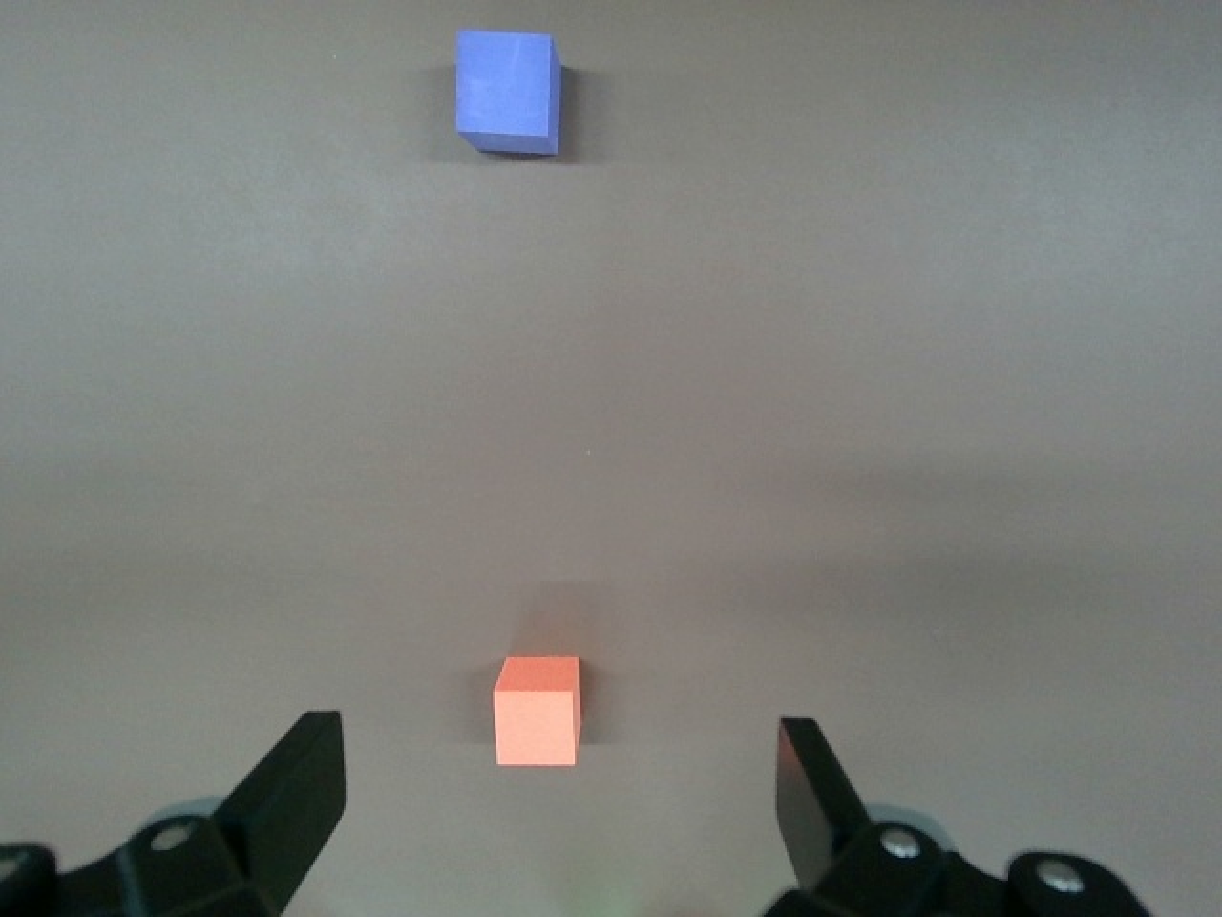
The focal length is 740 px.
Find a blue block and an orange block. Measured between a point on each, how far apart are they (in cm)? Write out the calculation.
Blue block: at (506, 71), depth ≈ 46.4 cm
Orange block: at (537, 696), depth ≈ 55.5 cm
Offset in the image plane ≈ 42.3 cm
Depth offset = 55.5 − 46.4 = 9.1 cm
Straight-line distance = √(offset in the image plane² + depth offset²) = √(42.3² + 9.1²) = 43.3 cm
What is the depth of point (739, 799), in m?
0.632
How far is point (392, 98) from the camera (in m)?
0.520
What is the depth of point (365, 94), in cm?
52.0
